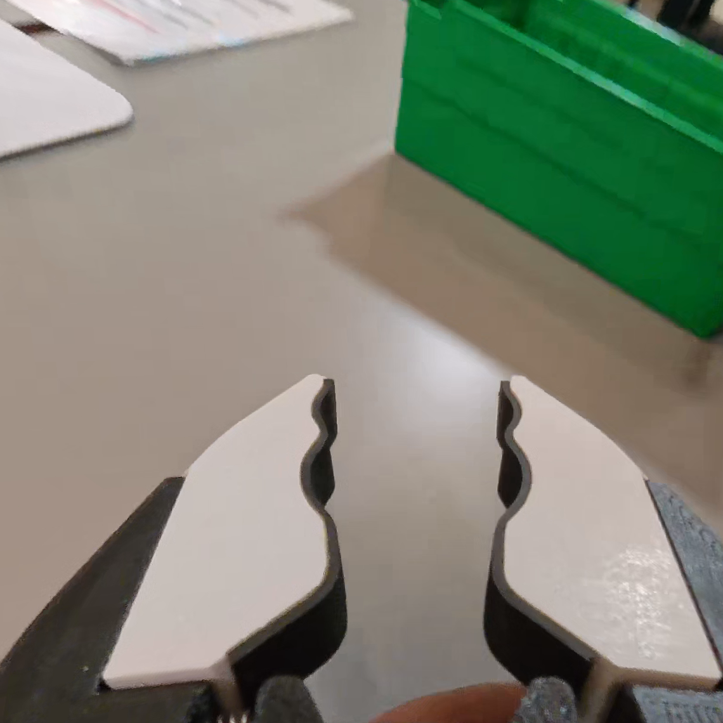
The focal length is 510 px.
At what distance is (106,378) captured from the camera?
221 millimetres

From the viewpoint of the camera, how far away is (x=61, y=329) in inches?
9.24

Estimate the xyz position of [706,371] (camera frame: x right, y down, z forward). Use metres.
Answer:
(0.221, 0.007, 0.302)

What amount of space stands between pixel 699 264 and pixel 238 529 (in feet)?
1.074

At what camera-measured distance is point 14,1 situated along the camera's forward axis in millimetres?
430

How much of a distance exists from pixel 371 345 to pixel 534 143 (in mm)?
180

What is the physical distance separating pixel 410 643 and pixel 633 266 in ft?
0.924

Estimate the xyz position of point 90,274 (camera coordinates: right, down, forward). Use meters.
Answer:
(-0.122, -0.037, 0.260)

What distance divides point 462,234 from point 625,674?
0.323m

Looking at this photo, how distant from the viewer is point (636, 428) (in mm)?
257

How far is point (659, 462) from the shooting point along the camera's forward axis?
0.243m

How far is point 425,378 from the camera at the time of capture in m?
0.253

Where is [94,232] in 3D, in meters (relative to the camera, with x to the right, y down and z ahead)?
(-0.128, -0.060, 0.281)

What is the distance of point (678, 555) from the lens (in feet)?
0.225

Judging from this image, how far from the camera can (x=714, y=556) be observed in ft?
0.222

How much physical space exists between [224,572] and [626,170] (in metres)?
0.322

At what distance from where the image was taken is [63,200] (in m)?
0.292
